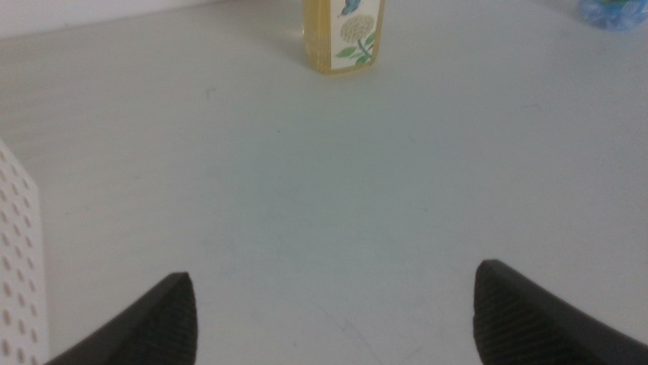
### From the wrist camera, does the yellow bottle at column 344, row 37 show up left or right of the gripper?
right

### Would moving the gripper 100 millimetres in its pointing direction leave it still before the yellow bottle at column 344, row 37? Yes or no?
yes

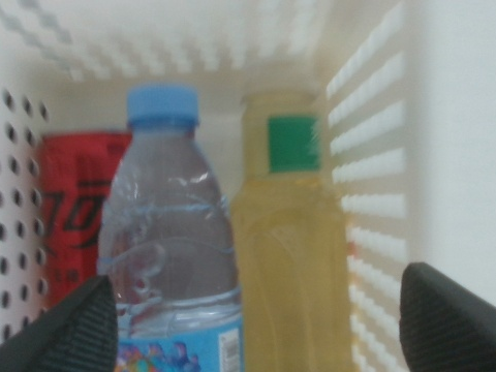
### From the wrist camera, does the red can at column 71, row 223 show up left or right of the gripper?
left

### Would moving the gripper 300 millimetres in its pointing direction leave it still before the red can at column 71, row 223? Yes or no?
no

